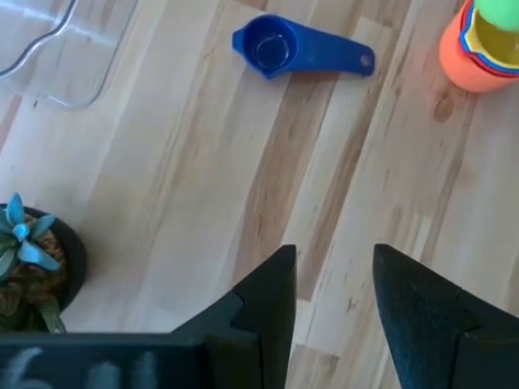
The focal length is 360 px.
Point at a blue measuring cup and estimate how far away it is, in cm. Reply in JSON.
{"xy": [280, 45], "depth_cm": 33.5}
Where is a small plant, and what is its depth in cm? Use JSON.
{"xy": [9, 275], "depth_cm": 22.6}
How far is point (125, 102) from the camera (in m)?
0.329
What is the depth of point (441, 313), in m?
0.065
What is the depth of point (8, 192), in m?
0.318
